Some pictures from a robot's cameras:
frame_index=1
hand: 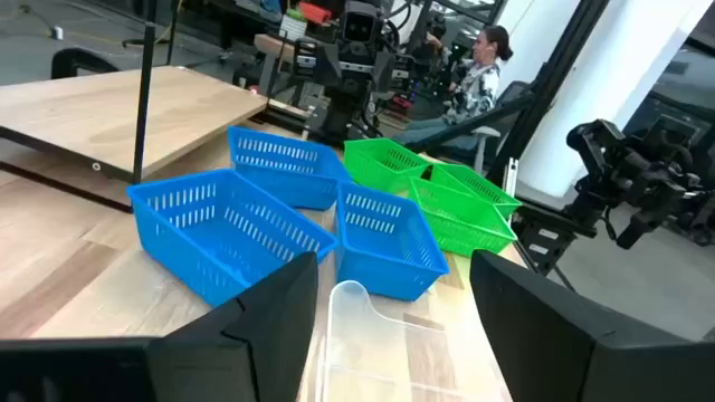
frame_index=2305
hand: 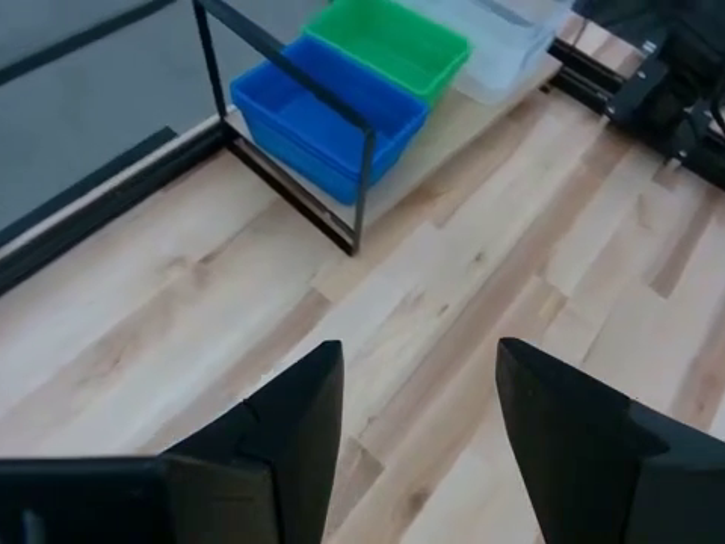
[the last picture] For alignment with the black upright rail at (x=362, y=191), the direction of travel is left.
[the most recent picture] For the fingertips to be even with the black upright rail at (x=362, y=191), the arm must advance 318 mm.
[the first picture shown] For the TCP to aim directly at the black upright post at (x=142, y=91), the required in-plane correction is 196 mm left and 42 mm up.
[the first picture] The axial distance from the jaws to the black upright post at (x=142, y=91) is 221 mm.
